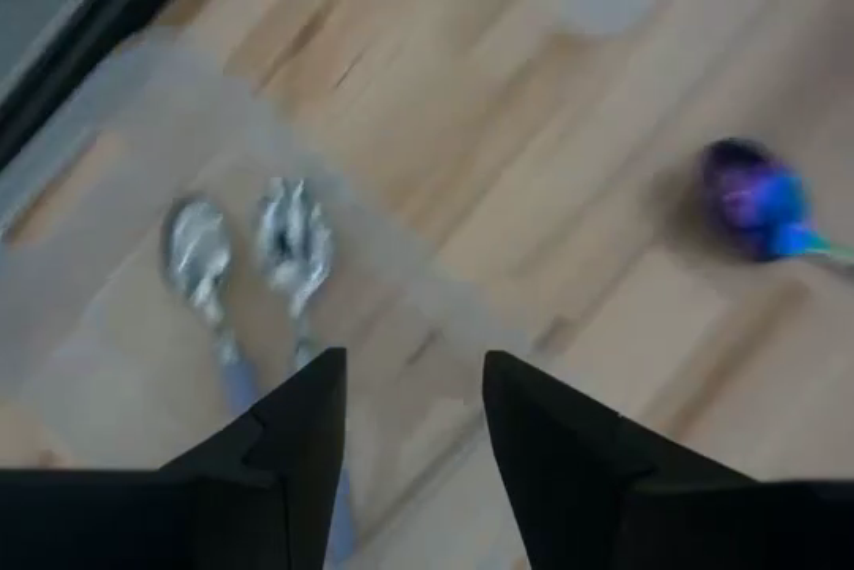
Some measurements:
[request] Putting the silver spoon @ [196, 243] into the spot the iridescent spoon @ [756, 197] currently occupies means moving it which way in the image, left or right?
[reply] right
[request] Suppose another picture is butted against this photo's right edge. Is the silver spoon @ [196, 243] nearer that shared border than the opposite edge?
[reply] no
